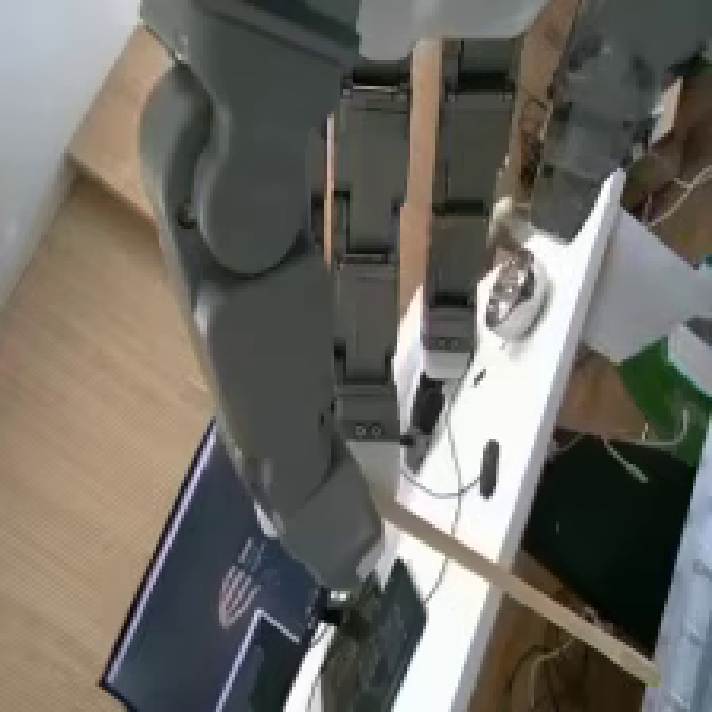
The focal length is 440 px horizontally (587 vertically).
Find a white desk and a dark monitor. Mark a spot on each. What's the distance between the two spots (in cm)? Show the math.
White desk: at (535, 383), depth ≈ 58.6 cm
Dark monitor: at (208, 573), depth ≈ 82.4 cm
Offset in the image plane ≈ 59.8 cm
Depth offset = 82.4 - 58.6 = 23.8 cm
Total distance = √(offset in the image plane² + depth offset²) = √(59.8² + 23.8²) = 64.4 cm
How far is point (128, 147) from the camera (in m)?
2.378
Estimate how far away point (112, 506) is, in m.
2.389
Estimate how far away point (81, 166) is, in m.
2.359
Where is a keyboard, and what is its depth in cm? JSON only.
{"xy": [373, 643], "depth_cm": 70.1}
